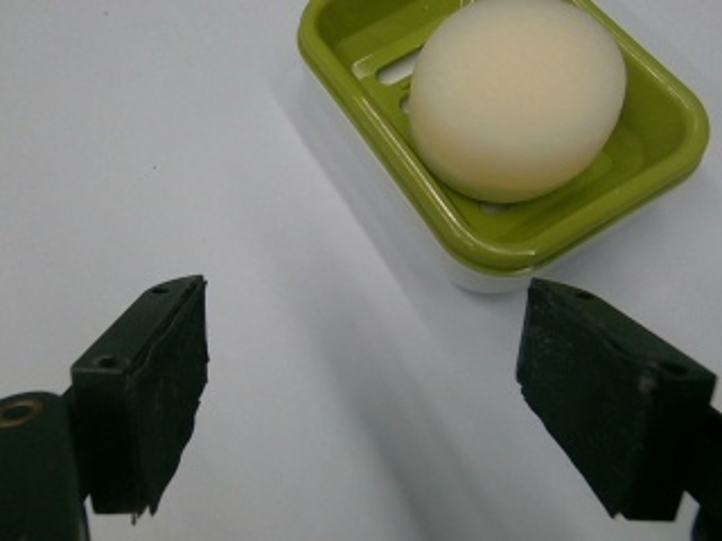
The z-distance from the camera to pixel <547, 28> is 16 centimetres.
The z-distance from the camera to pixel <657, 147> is 18 centimetres.
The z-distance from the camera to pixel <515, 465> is 16 centimetres.
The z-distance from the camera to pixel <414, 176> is 16 centimetres.
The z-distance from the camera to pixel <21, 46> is 23 centimetres.
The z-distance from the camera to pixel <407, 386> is 17 centimetres.
